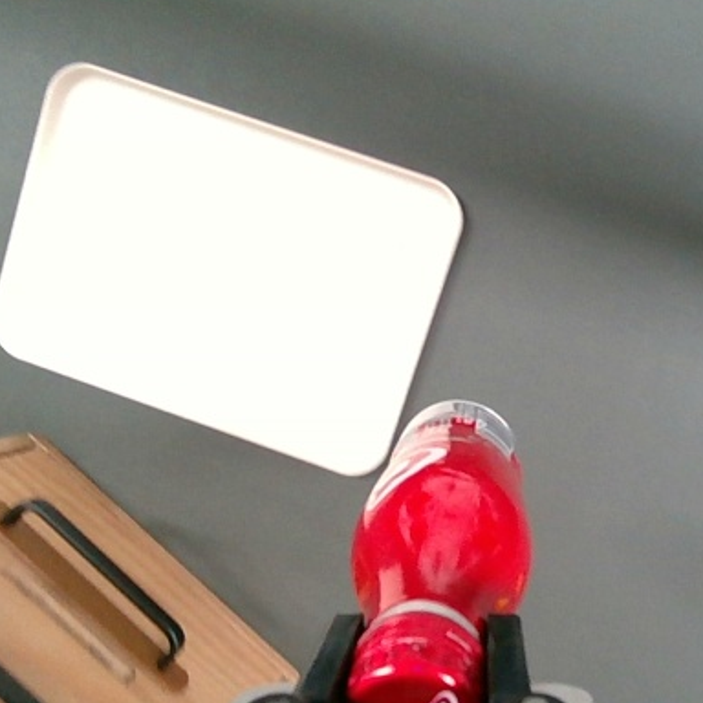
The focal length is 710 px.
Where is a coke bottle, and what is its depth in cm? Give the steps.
Pixel: (436, 531)
Opposite edges: (355, 591), (520, 599)
Apparent size = √((520 − 355)² + (599 − 591)²) = 165 px
Actual size ≈ 4.2 cm
Depth = focal length × actual size ÷ apparent size = 710 × 4.2 ÷ 165 = 18.1 cm
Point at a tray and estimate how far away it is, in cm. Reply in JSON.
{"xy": [215, 268], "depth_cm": 62.4}
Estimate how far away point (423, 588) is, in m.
0.16
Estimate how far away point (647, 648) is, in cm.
64.1
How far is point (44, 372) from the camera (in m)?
0.64
